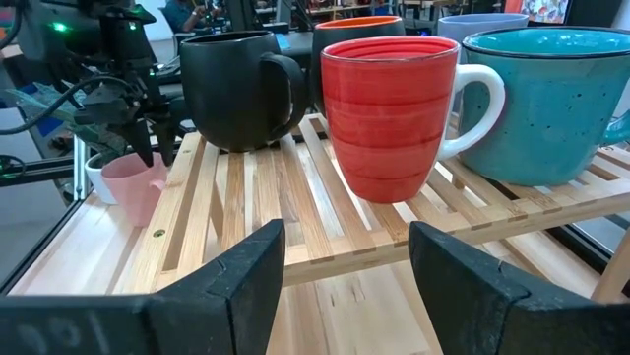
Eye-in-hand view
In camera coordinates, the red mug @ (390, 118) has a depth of 7.6 inches.
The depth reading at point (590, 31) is 9.7 inches.
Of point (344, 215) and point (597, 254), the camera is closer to point (344, 215).
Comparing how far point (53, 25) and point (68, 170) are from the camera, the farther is point (68, 170).
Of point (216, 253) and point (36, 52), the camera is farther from point (36, 52).
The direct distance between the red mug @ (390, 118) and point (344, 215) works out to 3.4 inches.
